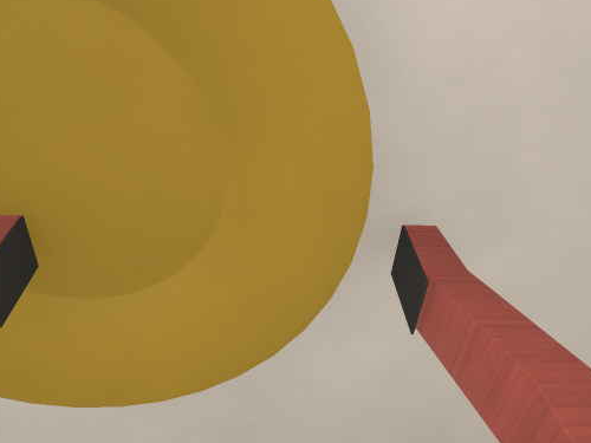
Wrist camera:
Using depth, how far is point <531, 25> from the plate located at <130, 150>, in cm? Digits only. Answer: 9.2
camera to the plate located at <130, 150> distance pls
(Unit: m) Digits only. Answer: 0.109
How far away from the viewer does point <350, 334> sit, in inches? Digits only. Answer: 6.0
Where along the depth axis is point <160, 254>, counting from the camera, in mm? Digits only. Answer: 125
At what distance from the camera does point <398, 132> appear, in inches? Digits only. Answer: 4.5
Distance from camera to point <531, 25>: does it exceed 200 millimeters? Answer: no
